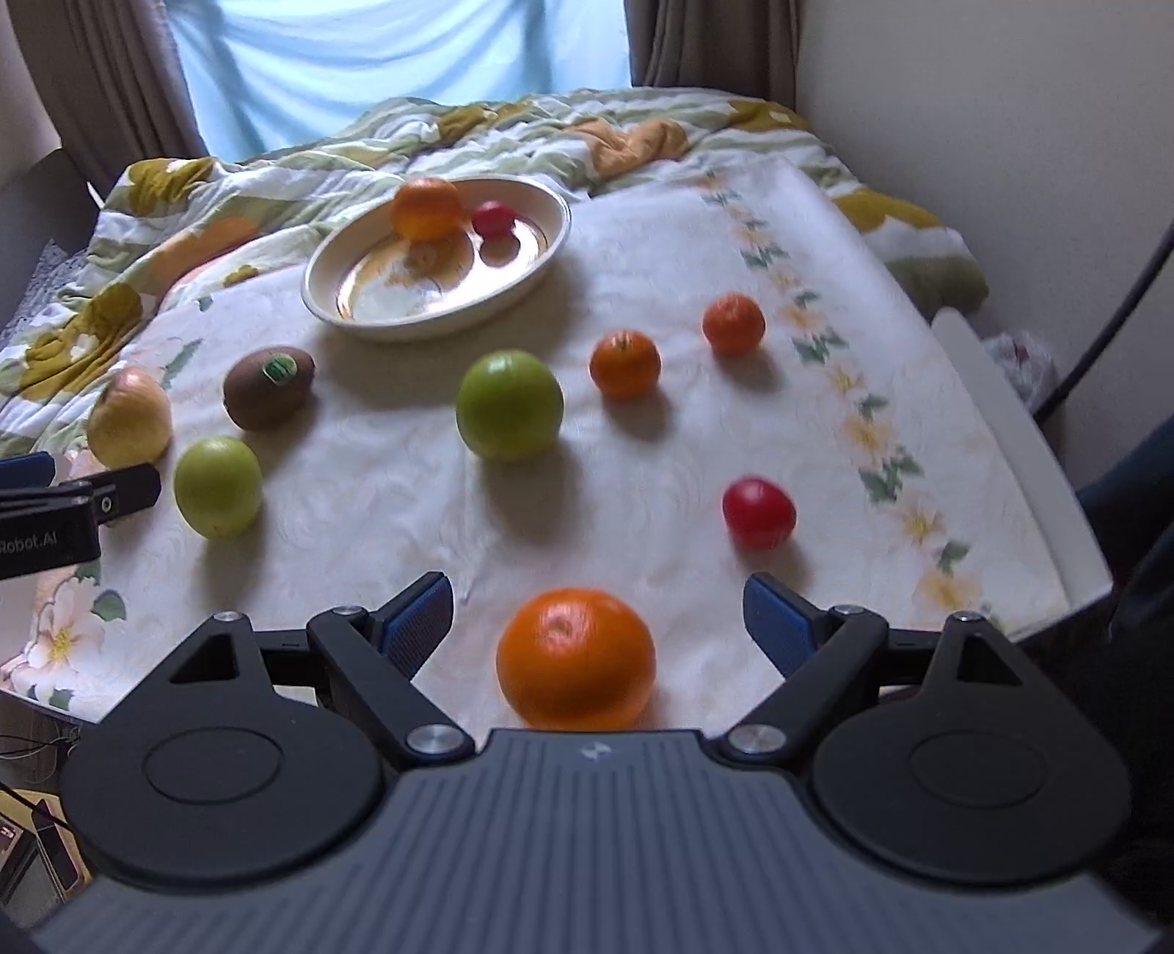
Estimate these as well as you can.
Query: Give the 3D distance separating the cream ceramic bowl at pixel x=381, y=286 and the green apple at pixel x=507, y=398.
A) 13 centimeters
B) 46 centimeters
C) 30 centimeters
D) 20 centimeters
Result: D
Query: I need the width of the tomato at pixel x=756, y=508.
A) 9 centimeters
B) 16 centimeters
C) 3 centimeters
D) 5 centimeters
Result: C
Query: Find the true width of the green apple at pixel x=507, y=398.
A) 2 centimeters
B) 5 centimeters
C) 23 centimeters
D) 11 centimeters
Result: B
